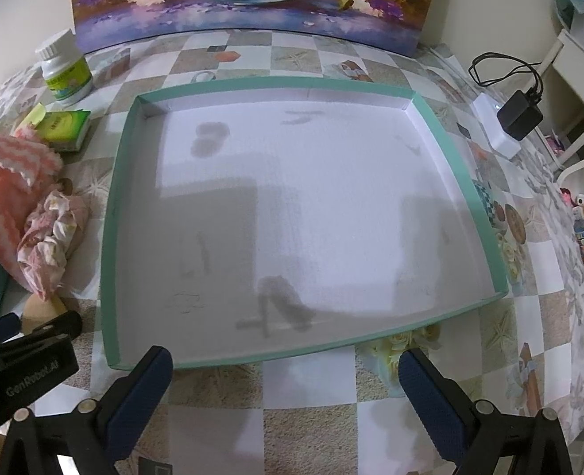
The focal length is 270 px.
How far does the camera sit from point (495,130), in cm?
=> Depth: 30.1 cm.
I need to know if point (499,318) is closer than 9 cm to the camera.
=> no
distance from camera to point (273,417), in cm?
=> I'd say 14.4 cm.
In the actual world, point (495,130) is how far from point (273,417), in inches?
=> It comes to 17.8 in.
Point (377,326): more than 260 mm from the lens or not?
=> no
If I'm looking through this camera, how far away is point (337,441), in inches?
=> Approximately 5.5 in.
